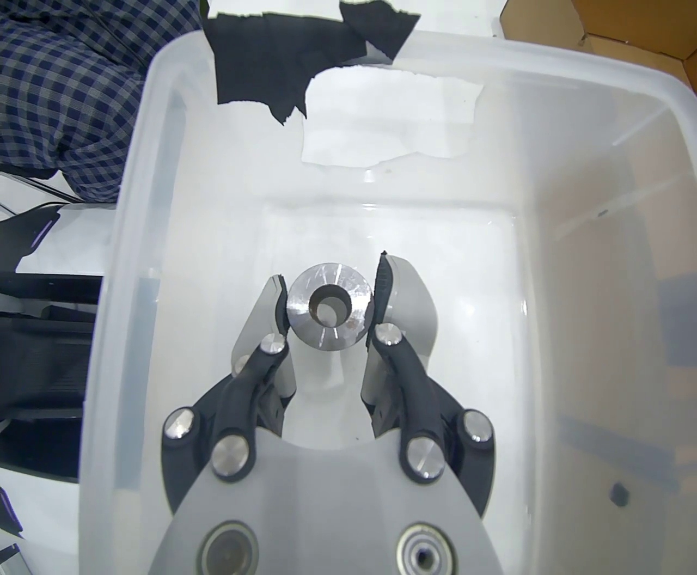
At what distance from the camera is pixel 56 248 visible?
409 millimetres

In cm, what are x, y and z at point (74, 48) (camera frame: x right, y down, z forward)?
(-33.3, -29.3, 29.1)

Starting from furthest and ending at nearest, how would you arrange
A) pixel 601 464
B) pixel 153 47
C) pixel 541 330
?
pixel 153 47, pixel 541 330, pixel 601 464

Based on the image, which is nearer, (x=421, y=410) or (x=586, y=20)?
(x=421, y=410)

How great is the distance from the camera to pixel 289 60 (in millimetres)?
84

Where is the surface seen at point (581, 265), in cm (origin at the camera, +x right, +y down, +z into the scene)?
(13.1, -0.6, 13.0)

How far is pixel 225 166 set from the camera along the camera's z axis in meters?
0.12

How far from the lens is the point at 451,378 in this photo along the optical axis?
0.502 ft

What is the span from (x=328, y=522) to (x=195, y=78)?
0.426ft

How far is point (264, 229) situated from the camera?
0.17 meters

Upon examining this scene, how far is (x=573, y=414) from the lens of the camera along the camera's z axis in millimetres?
128

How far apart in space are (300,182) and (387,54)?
8.5cm

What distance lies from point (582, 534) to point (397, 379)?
0.15 m

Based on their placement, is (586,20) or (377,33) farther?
(586,20)

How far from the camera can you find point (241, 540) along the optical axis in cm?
4.4

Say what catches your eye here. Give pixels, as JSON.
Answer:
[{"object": "clear bin", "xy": [598, 219]}, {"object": "bored metal ring", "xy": [354, 304]}]

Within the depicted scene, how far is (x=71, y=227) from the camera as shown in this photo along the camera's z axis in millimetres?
422

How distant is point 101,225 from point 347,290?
1.690 ft
